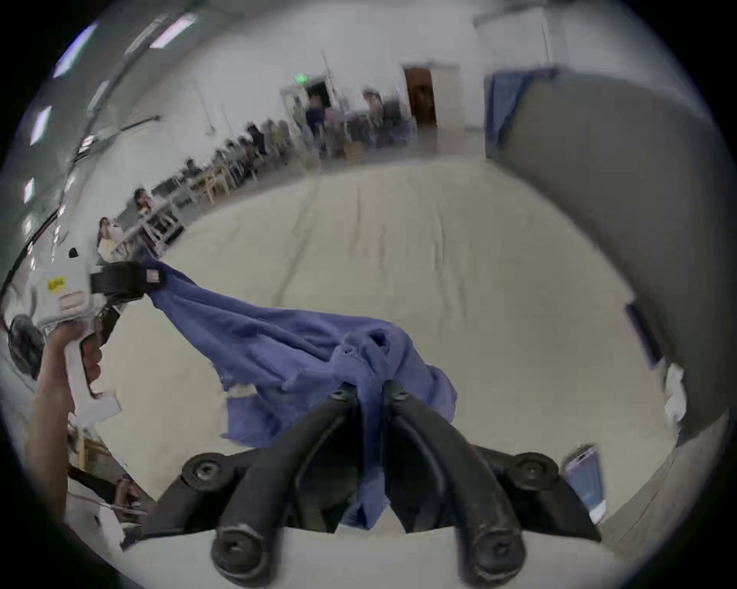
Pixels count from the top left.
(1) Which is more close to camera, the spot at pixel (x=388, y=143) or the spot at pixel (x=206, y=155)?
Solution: The spot at pixel (x=388, y=143).
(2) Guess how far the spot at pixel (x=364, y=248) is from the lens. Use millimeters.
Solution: 540 mm.
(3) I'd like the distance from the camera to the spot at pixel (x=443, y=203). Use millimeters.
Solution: 645 mm.
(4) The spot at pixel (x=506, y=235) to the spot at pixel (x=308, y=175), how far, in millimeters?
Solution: 3504 mm.
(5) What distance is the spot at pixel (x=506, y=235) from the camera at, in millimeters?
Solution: 491 mm.
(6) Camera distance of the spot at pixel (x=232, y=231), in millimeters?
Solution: 826 mm.
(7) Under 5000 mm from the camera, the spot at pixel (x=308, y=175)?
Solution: Yes.
